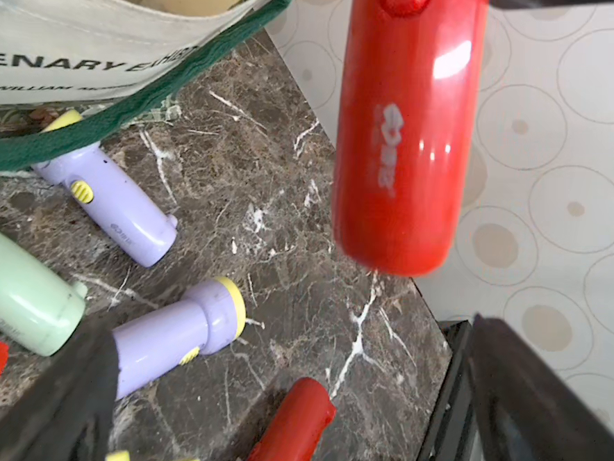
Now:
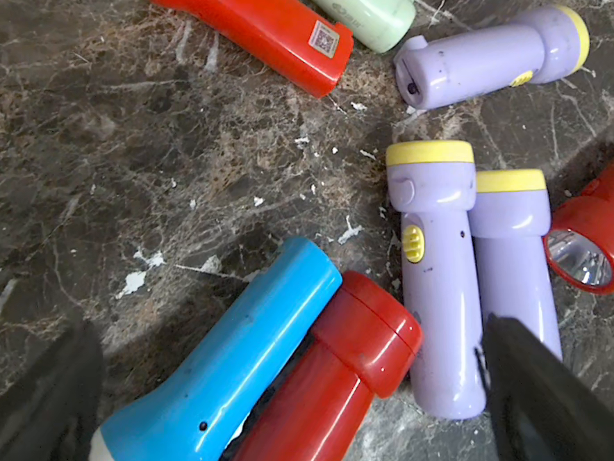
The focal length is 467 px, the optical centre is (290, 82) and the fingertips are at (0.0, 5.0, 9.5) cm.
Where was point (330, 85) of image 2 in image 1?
out of view
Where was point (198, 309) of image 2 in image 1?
out of view
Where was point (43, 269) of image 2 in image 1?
out of view
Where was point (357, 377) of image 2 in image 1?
out of view
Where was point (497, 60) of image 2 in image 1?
[165, 343]
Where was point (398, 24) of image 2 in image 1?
[64, 324]
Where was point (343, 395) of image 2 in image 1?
out of view
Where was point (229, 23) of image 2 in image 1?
out of view
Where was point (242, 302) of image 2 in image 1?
out of view
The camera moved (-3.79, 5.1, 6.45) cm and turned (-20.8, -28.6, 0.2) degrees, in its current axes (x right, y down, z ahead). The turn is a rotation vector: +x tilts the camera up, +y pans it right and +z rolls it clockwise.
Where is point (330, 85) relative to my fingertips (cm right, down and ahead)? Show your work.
In image 1: out of view, so can't triangulate
Estimated depth ≈ 24.7 cm
Right of the camera = (x − centre x) × depth ÷ focal length = (330 − 290) × 24.7 ÷ 467 = 2.1 cm
Down from the camera = (y − centre y) × depth ÷ focal length = (85 − 82) × 24.7 ÷ 467 = 0.2 cm
Offset = (right, down, depth) − fingertips = (2.1, 0.2, 24.7) − (0.0, 5.0, 9.5) = (2.1, -4.8, 15.2) cm
Between the fingers? no
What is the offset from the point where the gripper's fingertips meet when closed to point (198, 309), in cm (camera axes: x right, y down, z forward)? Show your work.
In image 1: out of view, so can't triangulate
Estimated depth ≈ 22.1 cm
Right of the camera ≈ -4.3 cm
Down from the camera ≈ 10.1 cm
Offset = (right, down, depth) − fingertips = (-4.3, 10.1, 22.1) − (0.0, 5.0, 9.5) = (-4.3, 5.1, 12.6) cm
Between the fingers? no
